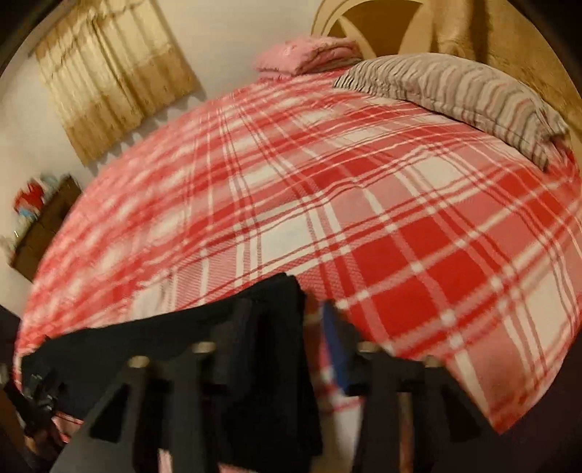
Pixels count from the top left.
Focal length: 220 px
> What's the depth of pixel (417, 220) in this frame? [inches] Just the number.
5.7
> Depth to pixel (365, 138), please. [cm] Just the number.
28.7
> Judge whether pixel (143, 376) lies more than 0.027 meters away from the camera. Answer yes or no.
yes
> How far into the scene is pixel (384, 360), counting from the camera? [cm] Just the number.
6.8
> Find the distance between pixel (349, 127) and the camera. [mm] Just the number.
337
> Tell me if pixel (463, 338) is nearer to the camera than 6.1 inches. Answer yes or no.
yes
